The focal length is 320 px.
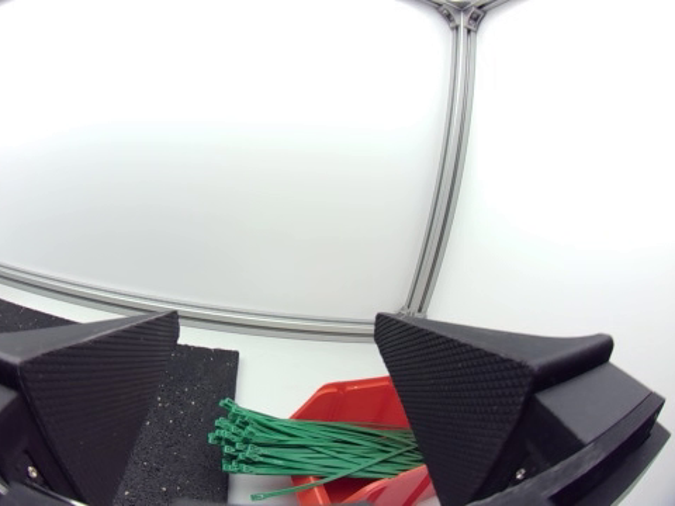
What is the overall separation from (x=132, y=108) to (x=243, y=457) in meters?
0.601

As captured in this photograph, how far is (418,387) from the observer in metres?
0.080

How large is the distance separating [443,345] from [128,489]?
36.5cm

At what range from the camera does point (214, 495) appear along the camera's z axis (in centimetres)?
25.6

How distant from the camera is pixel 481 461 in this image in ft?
0.172

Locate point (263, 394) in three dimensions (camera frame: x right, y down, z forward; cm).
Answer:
(-10.8, 22.4, 45.9)

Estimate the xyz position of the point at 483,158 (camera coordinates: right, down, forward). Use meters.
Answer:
(0.278, -0.169, 0.536)

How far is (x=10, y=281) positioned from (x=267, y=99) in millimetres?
741

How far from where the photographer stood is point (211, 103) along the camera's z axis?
506mm

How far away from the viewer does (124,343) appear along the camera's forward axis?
0.201 ft

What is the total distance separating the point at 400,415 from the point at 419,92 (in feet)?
1.909

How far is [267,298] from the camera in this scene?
2.137 feet

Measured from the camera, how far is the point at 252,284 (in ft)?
2.084

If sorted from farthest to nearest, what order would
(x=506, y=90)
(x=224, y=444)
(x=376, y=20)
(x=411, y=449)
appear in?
(x=376, y=20) → (x=506, y=90) → (x=411, y=449) → (x=224, y=444)

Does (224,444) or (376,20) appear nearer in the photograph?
(224,444)

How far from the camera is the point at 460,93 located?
1.840ft

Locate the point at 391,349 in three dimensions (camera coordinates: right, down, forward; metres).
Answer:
(0.018, 0.030, 0.098)

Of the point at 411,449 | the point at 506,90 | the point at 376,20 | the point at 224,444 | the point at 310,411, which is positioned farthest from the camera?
the point at 376,20

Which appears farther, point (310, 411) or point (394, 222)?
point (394, 222)

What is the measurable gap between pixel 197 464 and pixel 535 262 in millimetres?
517

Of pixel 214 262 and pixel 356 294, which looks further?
pixel 356 294

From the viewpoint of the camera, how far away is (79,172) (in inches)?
18.77

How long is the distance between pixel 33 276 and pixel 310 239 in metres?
0.654
